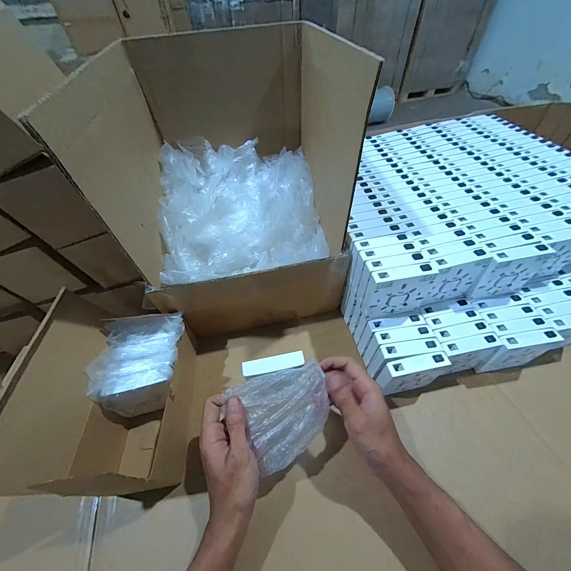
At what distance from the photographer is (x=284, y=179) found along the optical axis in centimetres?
51.2

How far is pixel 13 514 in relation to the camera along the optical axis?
1.060 feet

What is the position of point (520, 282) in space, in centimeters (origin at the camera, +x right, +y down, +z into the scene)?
(36.7, -0.4, 39.1)

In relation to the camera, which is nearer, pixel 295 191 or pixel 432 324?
pixel 432 324

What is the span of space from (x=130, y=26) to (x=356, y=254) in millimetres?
2539

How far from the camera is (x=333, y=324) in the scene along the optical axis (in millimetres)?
486

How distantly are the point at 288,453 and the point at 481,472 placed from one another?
0.876ft

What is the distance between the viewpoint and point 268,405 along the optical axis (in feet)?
0.994

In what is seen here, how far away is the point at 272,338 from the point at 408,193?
36.0 cm

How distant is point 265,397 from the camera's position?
307mm

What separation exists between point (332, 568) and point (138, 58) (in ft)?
2.371

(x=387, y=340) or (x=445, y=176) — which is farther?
(x=445, y=176)

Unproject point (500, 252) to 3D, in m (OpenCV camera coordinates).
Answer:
(0.298, -0.045, 0.348)

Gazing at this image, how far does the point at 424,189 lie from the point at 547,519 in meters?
0.483

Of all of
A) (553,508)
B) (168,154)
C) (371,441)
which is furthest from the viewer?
(168,154)

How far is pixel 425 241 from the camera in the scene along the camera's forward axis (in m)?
0.371

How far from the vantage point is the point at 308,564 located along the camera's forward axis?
28.3 cm

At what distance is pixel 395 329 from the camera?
0.374 metres

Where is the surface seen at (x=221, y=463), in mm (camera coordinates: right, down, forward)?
(-69, 191, 269)

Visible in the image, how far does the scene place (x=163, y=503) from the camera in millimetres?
320

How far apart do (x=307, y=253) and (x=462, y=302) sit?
0.265 m

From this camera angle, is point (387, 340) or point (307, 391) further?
point (387, 340)

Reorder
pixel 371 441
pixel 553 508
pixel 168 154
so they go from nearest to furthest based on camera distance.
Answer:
pixel 371 441 → pixel 553 508 → pixel 168 154
